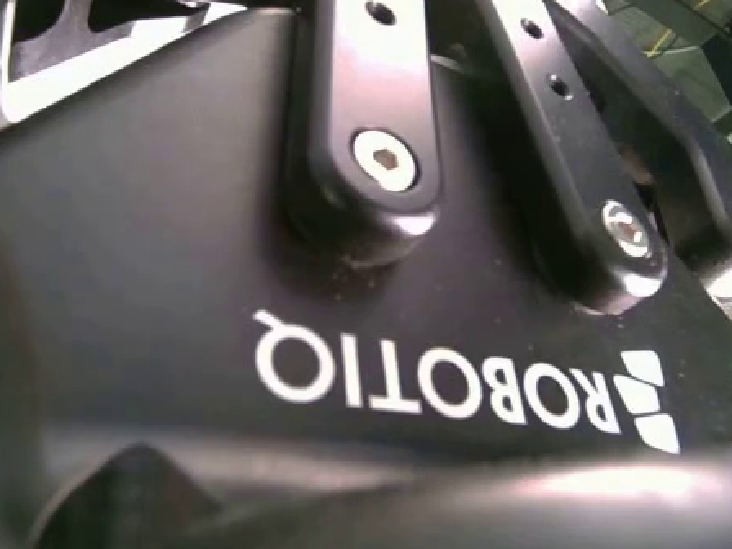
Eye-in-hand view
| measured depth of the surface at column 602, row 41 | 4.7 inches. |
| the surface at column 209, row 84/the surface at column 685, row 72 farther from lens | The surface at column 685, row 72. |
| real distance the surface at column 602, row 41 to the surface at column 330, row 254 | 3.2 inches. |
